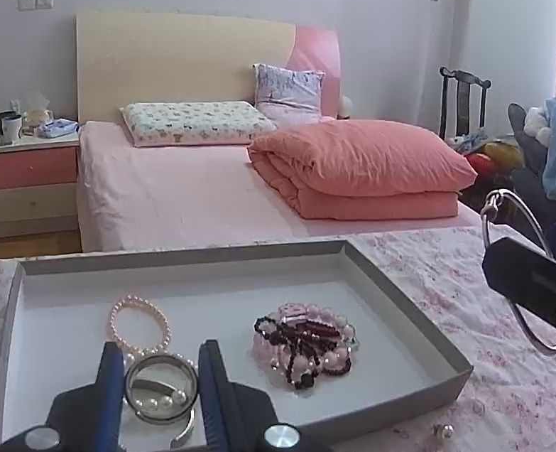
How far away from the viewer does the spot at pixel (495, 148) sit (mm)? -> 2223 millimeters
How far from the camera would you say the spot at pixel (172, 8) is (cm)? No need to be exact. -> 201 centimeters
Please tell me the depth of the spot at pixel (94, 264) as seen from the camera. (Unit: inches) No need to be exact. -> 14 inches
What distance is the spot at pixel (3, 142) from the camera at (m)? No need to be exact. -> 1.62 meters
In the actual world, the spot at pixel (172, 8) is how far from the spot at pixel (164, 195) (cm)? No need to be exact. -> 125 centimeters
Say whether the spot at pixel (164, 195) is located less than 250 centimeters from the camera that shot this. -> yes
